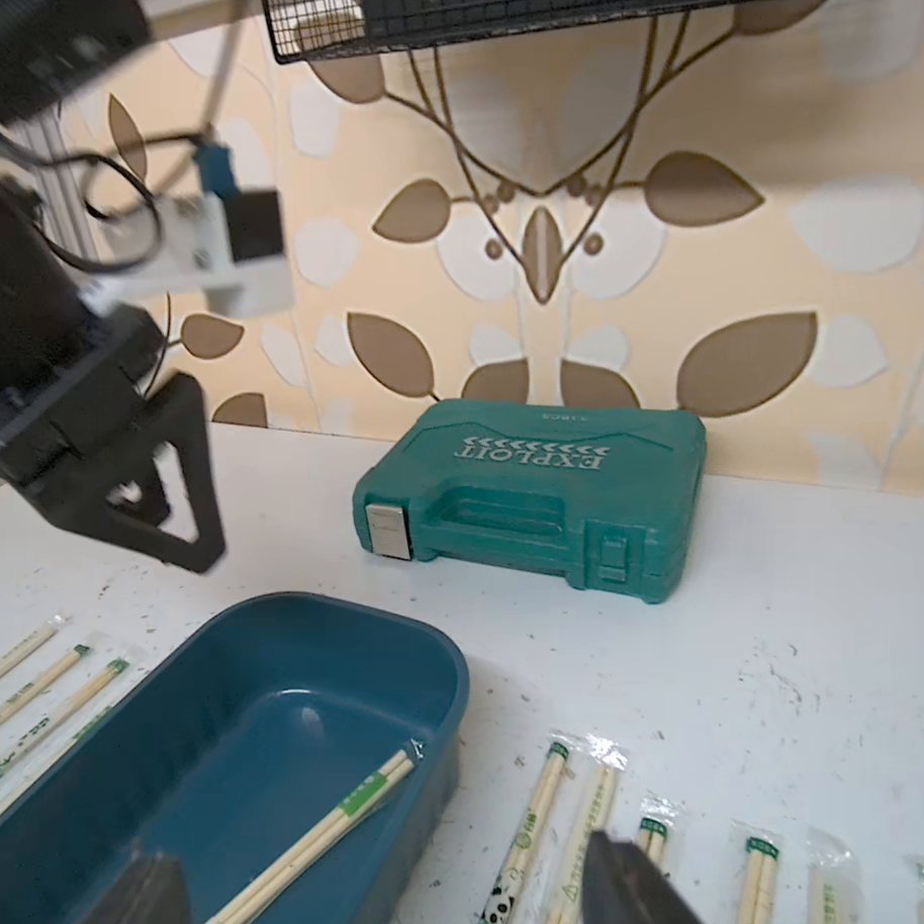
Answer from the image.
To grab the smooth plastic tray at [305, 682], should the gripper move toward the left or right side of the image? left
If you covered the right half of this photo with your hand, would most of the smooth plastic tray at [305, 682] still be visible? yes
